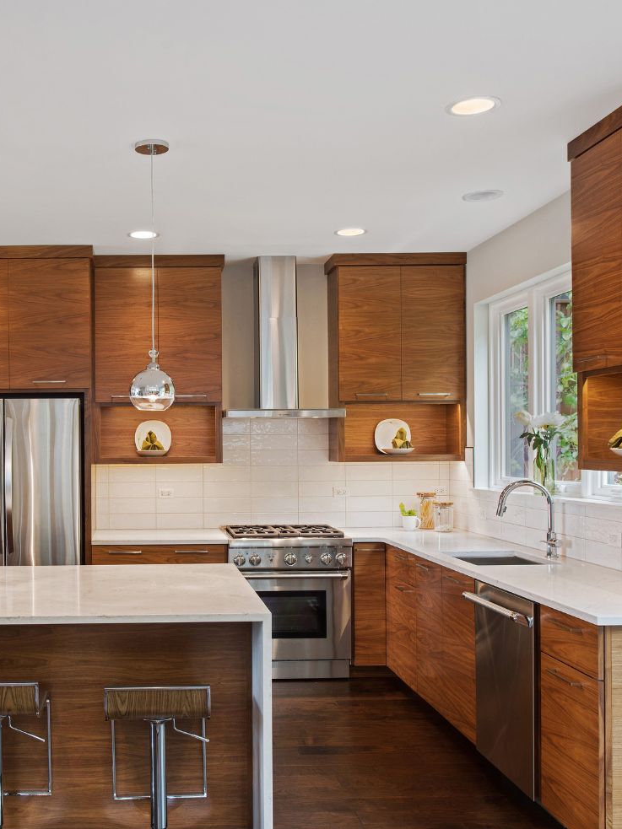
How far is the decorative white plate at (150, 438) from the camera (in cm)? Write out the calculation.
Edges: (133, 439), (172, 439)
Actual size ≈ 25.2 cm
Size in pixels = 172 − 133 = 39 px
Focal length ≈ 850 px
Distance from the camera = focal length × actual size ÷ size in pixels = 850 × 25.2 ÷ 39 = 549.2 cm
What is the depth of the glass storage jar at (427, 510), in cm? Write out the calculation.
Edges: (426, 491), (426, 529)
Actual size ≈ 24.9 cm
Size in pixels = 529 − 491 = 38 px
Distance from the camera = focal length × actual size ÷ size in pixels = 850 × 24.9 ÷ 38 = 557.0 cm
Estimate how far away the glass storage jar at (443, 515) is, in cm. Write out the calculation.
Edges: (444, 501), (444, 532)
Actual size ≈ 19.4 cm
Size in pixels = 532 − 501 = 31 px
Distance from the camera = focal length × actual size ÷ size in pixels = 850 × 19.4 ÷ 31 = 531.9 cm
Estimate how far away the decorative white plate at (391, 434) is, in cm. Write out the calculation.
Edges: (374, 436), (411, 436)
Actual size ≈ 24.9 cm
Size in pixels = 411 − 374 = 37 px
Distance from the camera = focal length × actual size ÷ size in pixels = 850 × 24.9 ÷ 37 = 572.0 cm
